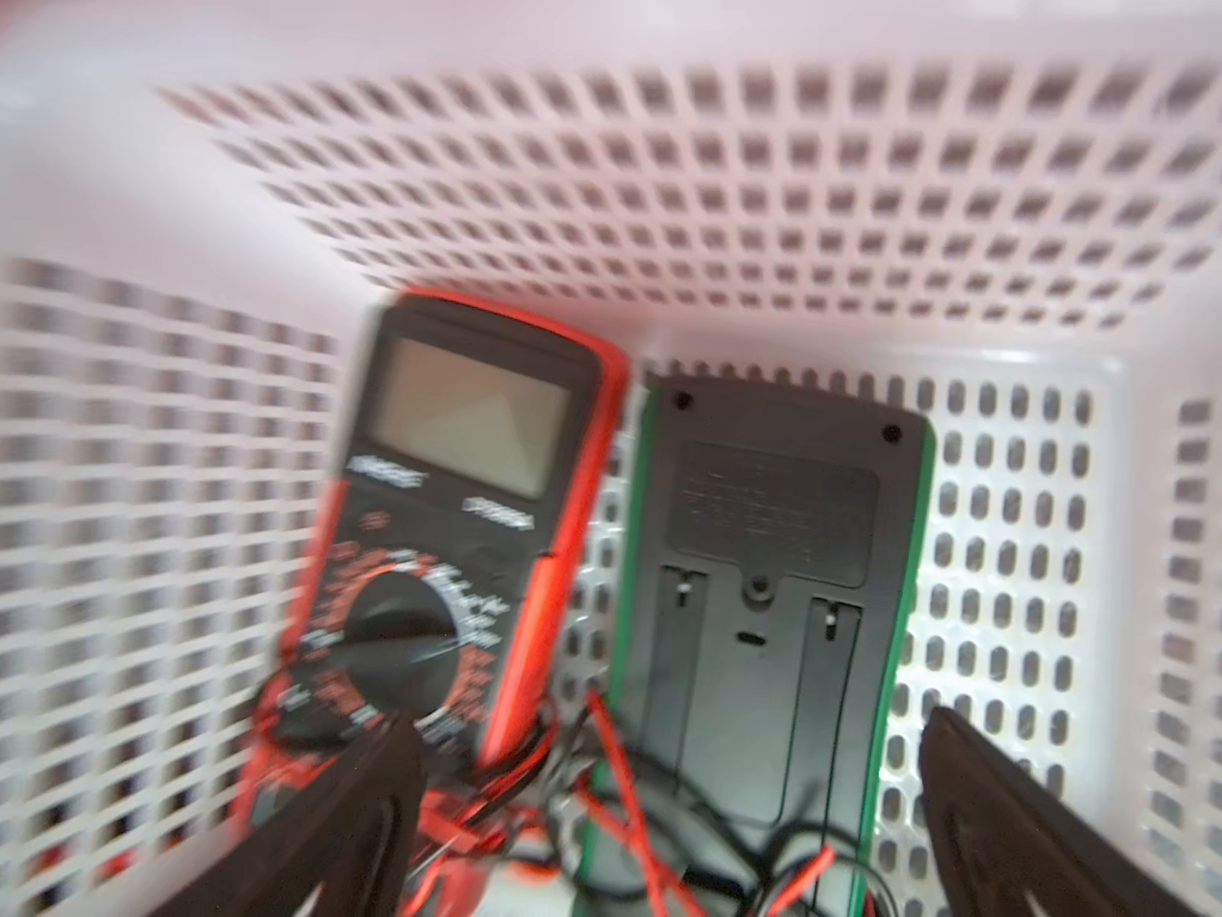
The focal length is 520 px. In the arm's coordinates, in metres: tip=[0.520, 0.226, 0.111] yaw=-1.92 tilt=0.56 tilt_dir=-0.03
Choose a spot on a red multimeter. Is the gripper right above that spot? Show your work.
Red multimeter: pixel (450, 533)
Spot straight below the gripper: (702, 650)
Error right in the picture ≈ -0.079 m
Error up in the picture ≈ 0.029 m
Picture right, in the arm's axes = (cos(yaw), sin(yaw)) = (cos(-1.92), sin(-1.92)) = (-0.342, -0.940)
Picture up, in the arm's axes = (-sin(yaw), cos(yaw)) = (0.940, -0.342)
Move = error right × picture right + error up × picture up = -0.079 × (-0.342, -0.940) + 0.029 × (0.940, -0.342) = (0.054, 0.064) m
Goal = tip + move = (0.520, 0.226) + (0.054, 0.064) = (0.574, 0.290) m
Distance to move = √(0.054² + 0.064²) = 0.084 m
Lined up (within 0.02 m)? 0.084 ≥ 0.02, so no
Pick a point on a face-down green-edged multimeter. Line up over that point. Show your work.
Face-down green-edged multimeter: pixel (780, 494)
Spot straight below the gripper: (702, 650)
Error right in the picture ≈ 0.022 m
Error up in the picture ≈ 0.042 m
Picture right, in the arm's axes = (cos(yaw), sin(yaw)) = (cos(-1.92), sin(-1.92)) = (-0.342, -0.940)
Picture up, in the arm's axes = (-sin(yaw), cos(yaw)) = (0.940, -0.342)
Move = error right × picture right + error up × picture up = 0.022 × (-0.342, -0.940) + 0.042 × (0.940, -0.342) = (0.032, -0.035) m
Goal = tip + move = (0.520, 0.226) + (0.032, -0.035) = (0.552, 0.191) m
Distance to move = √(0.032² + (-0.035)²) = 0.047 m
Lined up before moving (within 0.02 m)? 0.047 ≥ 0.02, so no
